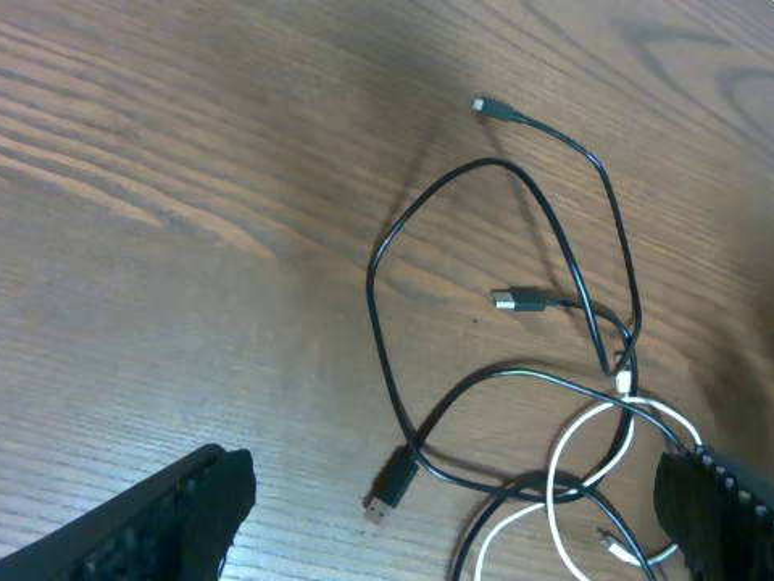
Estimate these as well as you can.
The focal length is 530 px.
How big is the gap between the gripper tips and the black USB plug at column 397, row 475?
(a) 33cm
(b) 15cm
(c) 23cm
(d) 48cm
(c)
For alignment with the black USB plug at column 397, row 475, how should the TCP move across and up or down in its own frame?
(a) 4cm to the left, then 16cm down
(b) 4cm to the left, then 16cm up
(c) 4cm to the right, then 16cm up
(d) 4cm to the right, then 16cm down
(a)
